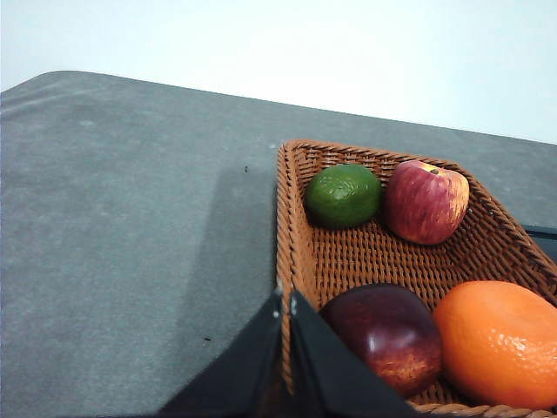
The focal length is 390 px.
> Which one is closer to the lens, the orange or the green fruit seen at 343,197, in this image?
The orange, it seems.
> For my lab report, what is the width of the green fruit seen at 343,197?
0.071 metres, roughly.
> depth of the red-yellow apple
0.332 metres from the camera.
